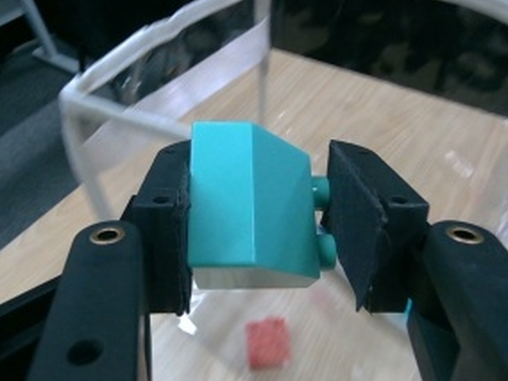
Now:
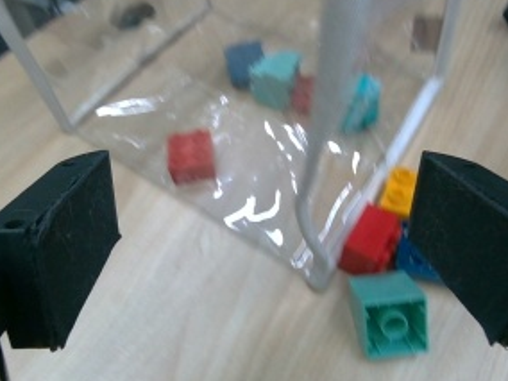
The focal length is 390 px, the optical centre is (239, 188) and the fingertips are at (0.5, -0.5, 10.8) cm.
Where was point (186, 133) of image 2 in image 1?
[264, 320]
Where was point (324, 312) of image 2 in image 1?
out of view
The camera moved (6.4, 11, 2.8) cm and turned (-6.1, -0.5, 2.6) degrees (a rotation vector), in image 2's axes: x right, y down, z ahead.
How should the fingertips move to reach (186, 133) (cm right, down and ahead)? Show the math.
Same point in image 1: (264, 320)
Lens distortion: small
With the camera's turn undone = (264, 320) rotated by (6.1, 0.5, -2.6) degrees = (272, 274)
Parallax in y = 274 - 133 = 141 px
Pixels from centre = 274 - 188 = 86 px
Depth = (focal length * move down - pixels from centre * move ahead) / parallax = (390 * 11 - 86 * 2.8) / 141 = (4290 - 240.8) / 141 = 4049.2 / 141 = 28.7 cm
Right of the camera = (x - centre x) * depth / focal length = (186 - 239) * 28.7 / 390 = -3.9 cm
Down from the camera = (y - centre y) * depth / focal length = (133 - 188) * 28.7 / 390 = -4.0 cm
From the fingertips = (right, down, depth) - fingertips = (-3.9, -4.0, 28.7) - (0.5, -0.5, 10.8) = (-4.4, -3.5, 17.9) cm
Would the fingertips close on that exact spot? no
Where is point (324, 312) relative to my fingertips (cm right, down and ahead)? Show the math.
Same point in image 1: out of view, so can't triangulate
Depth by eye: about 22.0 cm
Right of the camera = (x - centre x) * depth / focal length = (324 - 239) * 22.0 / 390 = 4.8 cm
Down from the camera = (y - centre y) * depth / focal length = (312 - 188) * 22.0 / 390 = 7.0 cm
From the fingertips = (right, down, depth) - fingertips = (4.8, 7.0, 22.0) - (0.5, -0.5, 10.8) = (4.3, 7.5, 11.2) cm
Would the fingertips close on that exact spot? no
